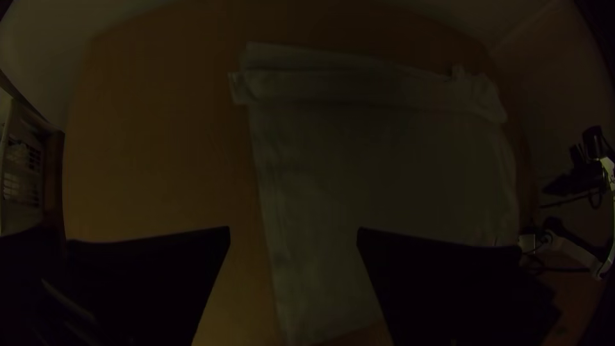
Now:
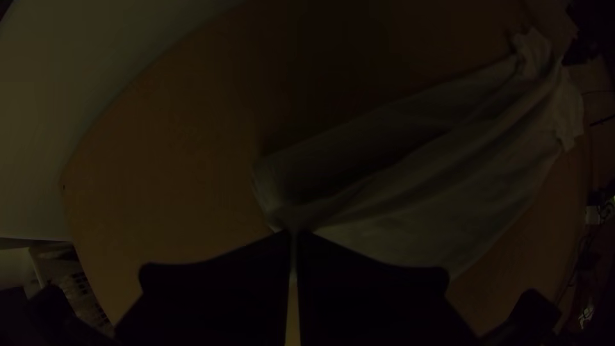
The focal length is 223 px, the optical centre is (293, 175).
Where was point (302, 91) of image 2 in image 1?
[286, 37]
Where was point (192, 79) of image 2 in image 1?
[230, 14]
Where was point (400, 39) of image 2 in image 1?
[356, 37]
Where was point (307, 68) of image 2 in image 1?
[294, 30]
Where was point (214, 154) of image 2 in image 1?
[225, 46]
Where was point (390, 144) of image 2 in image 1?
[322, 64]
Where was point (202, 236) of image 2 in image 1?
[193, 79]
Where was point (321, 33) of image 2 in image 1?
[310, 20]
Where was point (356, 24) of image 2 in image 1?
[333, 23]
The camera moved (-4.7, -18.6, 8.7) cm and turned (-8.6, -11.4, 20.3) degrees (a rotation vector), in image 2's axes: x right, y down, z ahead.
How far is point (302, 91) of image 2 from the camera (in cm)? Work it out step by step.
Match in image 1: (286, 37)
Lens distortion: too large to triangulate
Estimated depth: about 19.5 cm
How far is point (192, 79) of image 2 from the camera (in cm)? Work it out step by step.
Match in image 1: (230, 14)
Lens distortion: too large to triangulate
Estimated depth: about 20.8 cm
